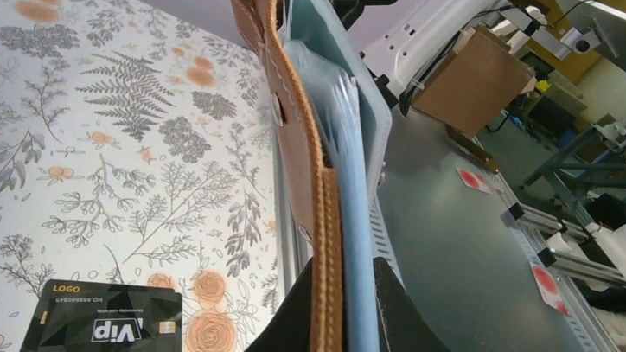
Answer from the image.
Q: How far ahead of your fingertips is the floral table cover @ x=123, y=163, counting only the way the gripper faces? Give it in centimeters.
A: 24.1 cm
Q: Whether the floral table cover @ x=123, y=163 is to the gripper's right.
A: no
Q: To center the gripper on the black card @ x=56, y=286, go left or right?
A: left
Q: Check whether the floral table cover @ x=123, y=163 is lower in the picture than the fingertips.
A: no
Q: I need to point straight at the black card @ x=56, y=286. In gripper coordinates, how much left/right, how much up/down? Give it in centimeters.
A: left by 20.2 cm, down by 12.7 cm
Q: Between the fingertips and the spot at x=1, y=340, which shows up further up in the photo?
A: the fingertips
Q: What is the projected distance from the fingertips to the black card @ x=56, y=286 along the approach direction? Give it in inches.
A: 4.6 in
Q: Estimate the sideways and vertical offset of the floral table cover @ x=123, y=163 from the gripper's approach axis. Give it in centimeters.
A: left by 21.6 cm, down by 9.7 cm
